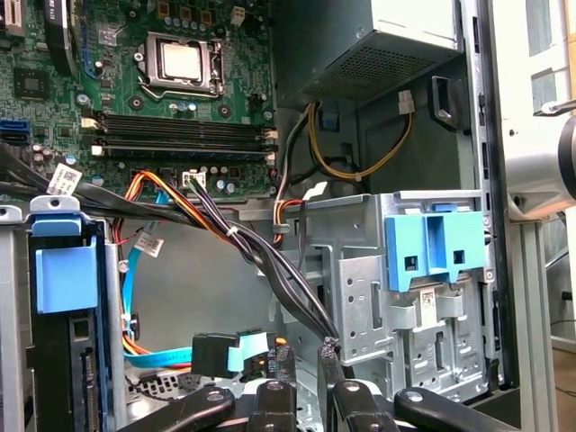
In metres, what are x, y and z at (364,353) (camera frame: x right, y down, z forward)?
(0.045, 0.078, 0.207)

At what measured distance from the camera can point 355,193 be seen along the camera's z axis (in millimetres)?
384

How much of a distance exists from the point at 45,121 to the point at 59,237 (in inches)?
6.50

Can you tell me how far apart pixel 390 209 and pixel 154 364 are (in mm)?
165

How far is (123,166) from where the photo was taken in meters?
0.281

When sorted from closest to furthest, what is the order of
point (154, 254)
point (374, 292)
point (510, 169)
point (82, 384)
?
1. point (82, 384)
2. point (374, 292)
3. point (154, 254)
4. point (510, 169)

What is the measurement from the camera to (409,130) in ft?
1.072

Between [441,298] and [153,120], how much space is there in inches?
10.16

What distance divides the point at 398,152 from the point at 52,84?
0.972 feet

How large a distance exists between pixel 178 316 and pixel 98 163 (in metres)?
0.146

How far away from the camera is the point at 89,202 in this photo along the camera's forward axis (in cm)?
21.9

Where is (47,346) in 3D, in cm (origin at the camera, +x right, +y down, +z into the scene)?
(-10.0, 5.3, 14.6)

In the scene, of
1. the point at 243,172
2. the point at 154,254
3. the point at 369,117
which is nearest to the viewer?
the point at 154,254

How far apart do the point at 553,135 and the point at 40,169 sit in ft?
1.841

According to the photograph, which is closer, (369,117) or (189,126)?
(189,126)

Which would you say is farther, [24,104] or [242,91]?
[242,91]

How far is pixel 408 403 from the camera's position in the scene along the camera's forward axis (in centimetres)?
10.2

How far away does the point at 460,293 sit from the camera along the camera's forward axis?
0.795ft

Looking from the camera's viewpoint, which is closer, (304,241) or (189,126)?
(304,241)

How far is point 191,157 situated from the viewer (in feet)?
0.977

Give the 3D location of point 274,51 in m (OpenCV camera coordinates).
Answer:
(-0.013, -0.168, 0.353)

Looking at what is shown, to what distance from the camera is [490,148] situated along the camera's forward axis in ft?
0.840

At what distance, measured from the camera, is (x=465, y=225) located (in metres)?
0.237
